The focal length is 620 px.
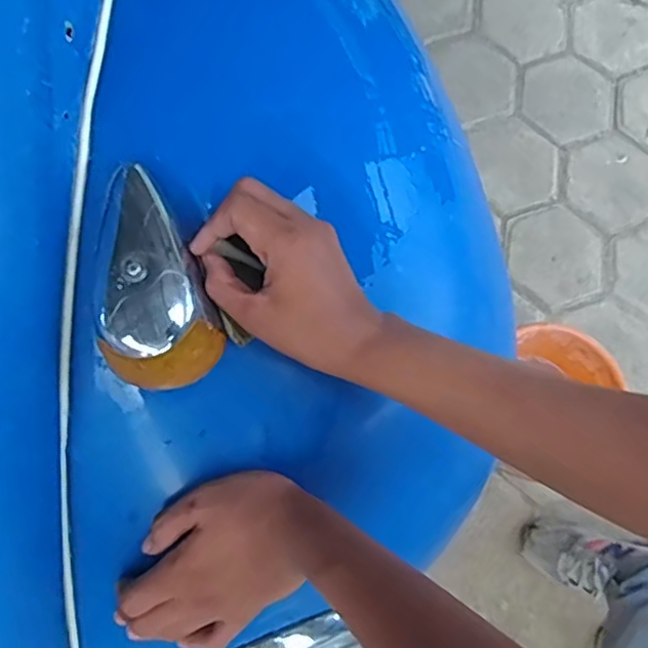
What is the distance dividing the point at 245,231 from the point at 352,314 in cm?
7.8

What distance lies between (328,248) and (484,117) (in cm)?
98.7

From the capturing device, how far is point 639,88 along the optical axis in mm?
1271

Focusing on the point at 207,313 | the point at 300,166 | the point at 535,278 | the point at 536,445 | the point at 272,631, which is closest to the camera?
the point at 536,445

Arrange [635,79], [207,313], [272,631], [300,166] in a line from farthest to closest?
1. [635,79]
2. [300,166]
3. [272,631]
4. [207,313]

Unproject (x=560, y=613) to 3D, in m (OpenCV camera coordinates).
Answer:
(0.403, 0.494, 1.062)

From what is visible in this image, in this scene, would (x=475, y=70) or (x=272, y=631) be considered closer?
(x=272, y=631)

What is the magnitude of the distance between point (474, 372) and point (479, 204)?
0.712 feet

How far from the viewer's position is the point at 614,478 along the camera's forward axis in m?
0.330

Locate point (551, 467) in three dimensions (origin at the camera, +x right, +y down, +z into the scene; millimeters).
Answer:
(126, 79, 346)

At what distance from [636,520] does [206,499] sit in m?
0.243

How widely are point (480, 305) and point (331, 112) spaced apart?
0.245 meters

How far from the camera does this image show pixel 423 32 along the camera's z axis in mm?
1256

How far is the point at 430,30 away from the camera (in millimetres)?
1255

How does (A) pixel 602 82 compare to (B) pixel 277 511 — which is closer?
(B) pixel 277 511

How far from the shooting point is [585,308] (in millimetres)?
1160

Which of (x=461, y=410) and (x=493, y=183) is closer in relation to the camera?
(x=461, y=410)

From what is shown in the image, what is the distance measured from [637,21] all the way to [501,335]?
3.706ft

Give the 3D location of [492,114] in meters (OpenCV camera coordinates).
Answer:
(0.333, -0.414, 1.231)

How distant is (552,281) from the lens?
116.1cm

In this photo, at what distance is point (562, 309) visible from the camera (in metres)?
1.155

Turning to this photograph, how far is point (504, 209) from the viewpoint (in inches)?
46.98

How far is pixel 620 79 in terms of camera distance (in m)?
1.278
